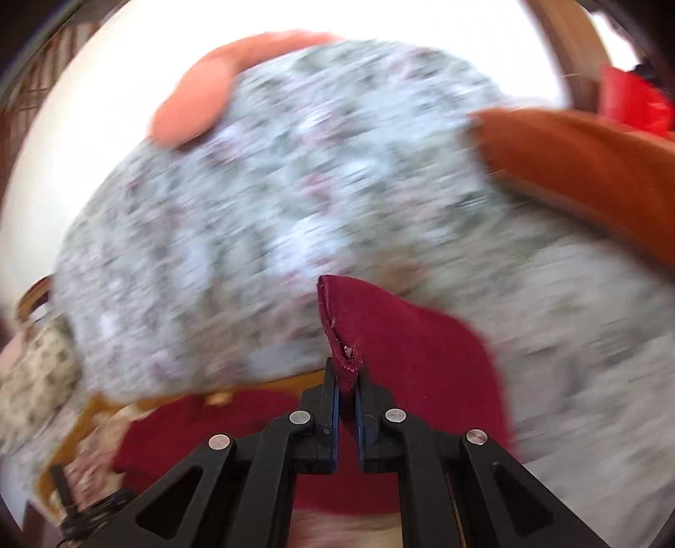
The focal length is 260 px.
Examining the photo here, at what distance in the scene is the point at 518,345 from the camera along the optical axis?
18.7cm

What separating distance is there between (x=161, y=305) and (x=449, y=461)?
53.8cm

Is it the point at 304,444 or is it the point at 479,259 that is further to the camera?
the point at 479,259

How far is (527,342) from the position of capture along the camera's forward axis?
0.179m

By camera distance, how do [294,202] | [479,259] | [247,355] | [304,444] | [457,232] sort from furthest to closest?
[247,355] → [294,202] → [457,232] → [479,259] → [304,444]

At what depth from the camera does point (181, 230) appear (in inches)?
15.89

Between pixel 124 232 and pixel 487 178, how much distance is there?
0.691m

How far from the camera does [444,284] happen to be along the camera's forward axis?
32.9cm

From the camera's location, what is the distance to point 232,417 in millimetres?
348

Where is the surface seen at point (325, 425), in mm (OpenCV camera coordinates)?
(-5, 41, 78)

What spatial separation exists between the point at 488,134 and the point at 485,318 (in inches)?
8.24

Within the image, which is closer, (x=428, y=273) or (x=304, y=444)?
(x=304, y=444)

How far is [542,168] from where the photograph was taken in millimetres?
165

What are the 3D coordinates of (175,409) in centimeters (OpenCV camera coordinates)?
(-32.1, 21.4, 40.2)

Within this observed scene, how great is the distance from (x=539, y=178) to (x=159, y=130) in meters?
0.529

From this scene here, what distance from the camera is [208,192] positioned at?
1.246 ft

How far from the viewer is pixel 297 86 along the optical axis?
1.016ft

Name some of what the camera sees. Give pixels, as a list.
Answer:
- orange cushion (582, 169)
